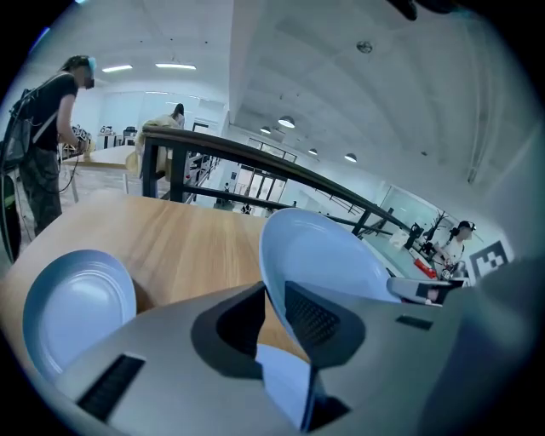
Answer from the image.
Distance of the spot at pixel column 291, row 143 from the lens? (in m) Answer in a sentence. The depth is 6.2 m.
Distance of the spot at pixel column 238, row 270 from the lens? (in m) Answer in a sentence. The depth is 0.3 m.
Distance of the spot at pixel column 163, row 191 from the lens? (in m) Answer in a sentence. The depth is 0.6 m.
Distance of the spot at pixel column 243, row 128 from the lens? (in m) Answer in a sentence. The depth is 5.3 m.
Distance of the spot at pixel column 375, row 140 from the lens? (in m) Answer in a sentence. The depth is 3.8 m.
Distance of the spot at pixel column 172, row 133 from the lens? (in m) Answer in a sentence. The depth is 0.4 m.
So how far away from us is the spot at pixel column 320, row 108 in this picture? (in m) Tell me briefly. Looks like 3.5 m.
